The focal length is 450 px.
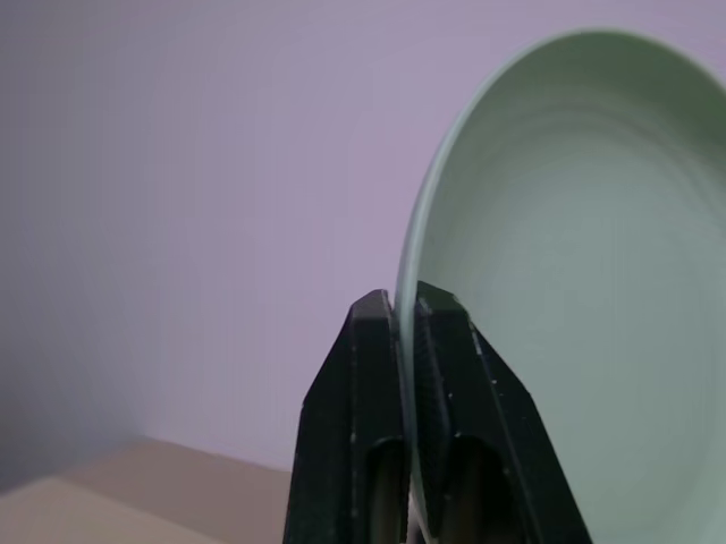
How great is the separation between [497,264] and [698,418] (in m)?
0.094

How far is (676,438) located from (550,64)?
0.124 meters

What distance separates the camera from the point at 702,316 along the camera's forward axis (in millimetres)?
154

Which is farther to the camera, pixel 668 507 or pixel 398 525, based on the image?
pixel 668 507

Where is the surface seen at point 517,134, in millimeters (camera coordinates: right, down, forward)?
(45, -38, 122)

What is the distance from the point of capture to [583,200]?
0.139m

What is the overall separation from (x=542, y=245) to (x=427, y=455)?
83mm

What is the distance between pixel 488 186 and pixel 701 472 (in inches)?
4.68

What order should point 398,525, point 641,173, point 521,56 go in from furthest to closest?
point 641,173
point 521,56
point 398,525

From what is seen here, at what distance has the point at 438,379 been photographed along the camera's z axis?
6.7cm

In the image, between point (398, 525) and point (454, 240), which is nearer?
point (398, 525)

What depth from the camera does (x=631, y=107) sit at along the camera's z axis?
142 millimetres

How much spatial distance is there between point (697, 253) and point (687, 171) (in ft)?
0.096

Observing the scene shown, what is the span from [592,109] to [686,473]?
0.120 metres

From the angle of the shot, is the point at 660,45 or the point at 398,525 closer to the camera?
the point at 398,525

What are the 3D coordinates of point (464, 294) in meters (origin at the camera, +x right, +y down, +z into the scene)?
(0.028, 0.006, 0.115)

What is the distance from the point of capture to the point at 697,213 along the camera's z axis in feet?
0.515

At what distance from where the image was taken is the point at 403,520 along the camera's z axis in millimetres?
65

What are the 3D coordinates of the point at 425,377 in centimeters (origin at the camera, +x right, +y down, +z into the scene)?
(1.1, 1.7, 7.0)

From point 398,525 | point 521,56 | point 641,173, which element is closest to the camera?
point 398,525

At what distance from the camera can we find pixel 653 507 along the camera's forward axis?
0.136 meters

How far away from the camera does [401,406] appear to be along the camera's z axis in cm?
6.3

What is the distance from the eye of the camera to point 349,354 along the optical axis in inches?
2.76
